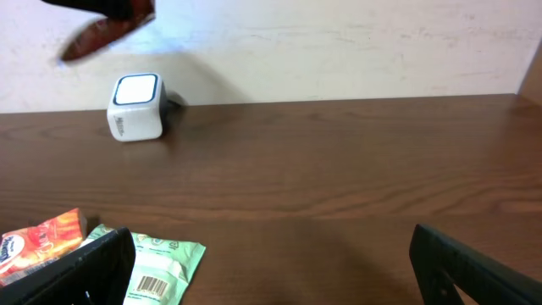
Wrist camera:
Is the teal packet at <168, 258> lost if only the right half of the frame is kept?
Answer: yes
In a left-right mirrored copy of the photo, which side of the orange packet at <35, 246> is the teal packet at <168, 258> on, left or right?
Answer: left
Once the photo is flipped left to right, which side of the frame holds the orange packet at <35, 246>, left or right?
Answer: right
